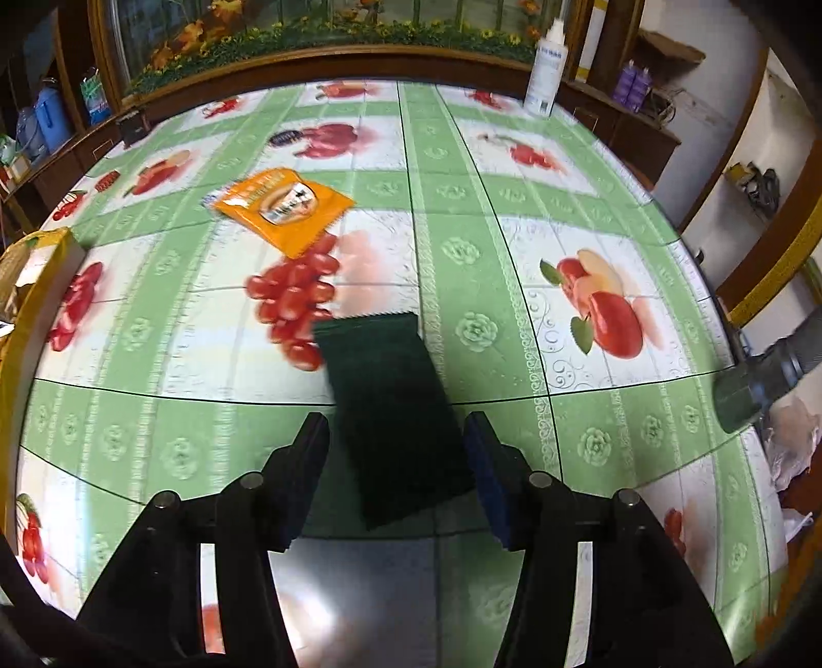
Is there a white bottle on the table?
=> Yes, near the far edge.
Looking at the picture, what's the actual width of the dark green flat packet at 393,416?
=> 2.0 inches
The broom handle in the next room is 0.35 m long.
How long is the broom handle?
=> 0.35 m
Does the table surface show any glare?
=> Yes, a bright reflection near the bottom.
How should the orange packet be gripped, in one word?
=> Gently
